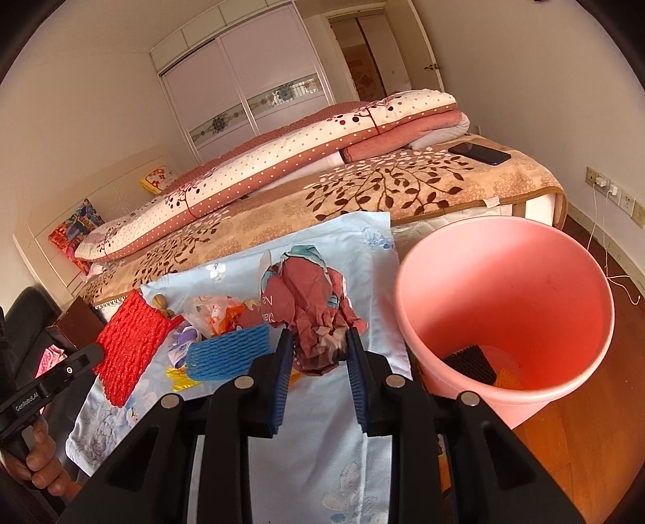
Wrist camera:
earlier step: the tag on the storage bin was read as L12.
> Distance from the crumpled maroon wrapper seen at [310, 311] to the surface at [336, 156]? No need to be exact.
About 23 inches
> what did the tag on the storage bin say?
the tag on the storage bin said L12.
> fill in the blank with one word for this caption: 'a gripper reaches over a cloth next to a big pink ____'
bucket
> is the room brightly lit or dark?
brightly lit
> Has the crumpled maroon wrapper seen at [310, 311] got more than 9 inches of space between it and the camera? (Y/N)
N
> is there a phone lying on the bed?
yes, a dark phone is lying on the bed.
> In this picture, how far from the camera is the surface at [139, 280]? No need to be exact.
About 24 inches
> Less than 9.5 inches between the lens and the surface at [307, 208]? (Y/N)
N
